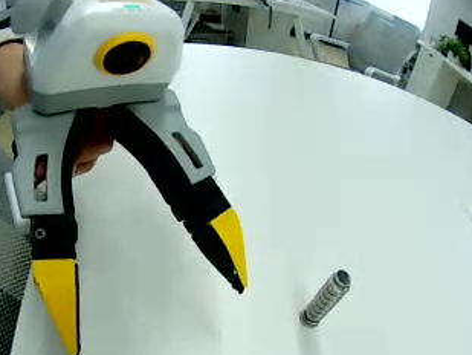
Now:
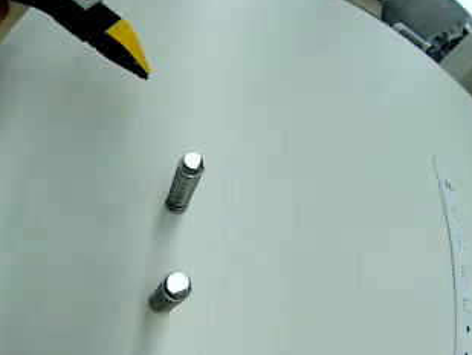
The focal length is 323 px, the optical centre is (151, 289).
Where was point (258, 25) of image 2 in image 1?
[294, 118]
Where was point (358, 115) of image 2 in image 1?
[400, 185]
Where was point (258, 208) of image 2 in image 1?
[369, 302]
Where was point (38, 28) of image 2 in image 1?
hidden
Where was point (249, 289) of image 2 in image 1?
out of view
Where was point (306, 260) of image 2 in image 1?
[413, 336]
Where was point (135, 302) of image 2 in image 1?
out of view
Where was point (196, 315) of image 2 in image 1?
out of view
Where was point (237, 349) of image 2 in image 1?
out of view
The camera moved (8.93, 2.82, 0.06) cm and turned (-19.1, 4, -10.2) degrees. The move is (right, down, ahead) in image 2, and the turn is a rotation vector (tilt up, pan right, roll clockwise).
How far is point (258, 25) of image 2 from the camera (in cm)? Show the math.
Same point in image 1: (294, 118)
Lens distortion: too large to triangulate
Depth by eye: about 30.5 cm
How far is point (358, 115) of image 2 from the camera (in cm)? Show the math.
Same point in image 1: (400, 185)
Lens distortion: too large to triangulate
Depth by eye: about 28.9 cm
